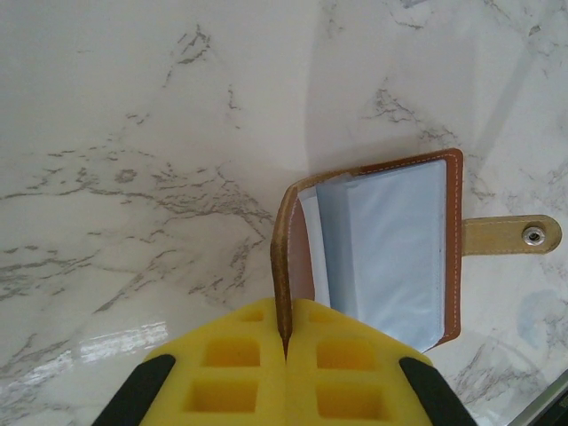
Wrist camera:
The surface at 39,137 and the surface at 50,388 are 7.1 cm apart.
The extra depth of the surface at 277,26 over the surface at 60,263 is 2.4 cm.
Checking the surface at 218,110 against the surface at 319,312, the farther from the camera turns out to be the surface at 218,110.
